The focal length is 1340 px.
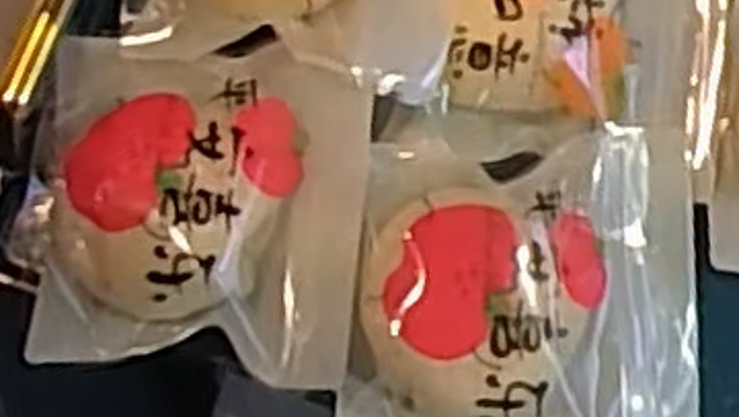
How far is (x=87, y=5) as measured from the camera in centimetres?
50.4

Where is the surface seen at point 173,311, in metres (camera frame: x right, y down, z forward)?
(-0.067, 0.035, 0.460)

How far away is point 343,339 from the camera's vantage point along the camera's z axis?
17.63 inches

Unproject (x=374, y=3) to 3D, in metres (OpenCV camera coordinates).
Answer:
(0.002, -0.071, 0.464)

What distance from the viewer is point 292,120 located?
473 mm

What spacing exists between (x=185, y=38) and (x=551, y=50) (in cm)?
13.0

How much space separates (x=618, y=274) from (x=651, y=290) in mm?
13

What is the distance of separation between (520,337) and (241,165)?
0.112 metres

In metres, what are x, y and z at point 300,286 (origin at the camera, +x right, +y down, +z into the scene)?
(-0.023, 0.027, 0.459)

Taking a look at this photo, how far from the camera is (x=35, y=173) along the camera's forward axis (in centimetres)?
46.8

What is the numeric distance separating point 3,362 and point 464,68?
18.3 centimetres

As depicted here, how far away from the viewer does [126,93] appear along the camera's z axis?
477 mm

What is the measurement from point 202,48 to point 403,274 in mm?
110

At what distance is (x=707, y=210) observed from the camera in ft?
1.552

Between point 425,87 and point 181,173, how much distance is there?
0.088m

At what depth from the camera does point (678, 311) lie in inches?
18.52

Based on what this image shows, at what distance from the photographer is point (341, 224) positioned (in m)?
0.457

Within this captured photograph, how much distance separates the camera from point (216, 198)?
454 mm
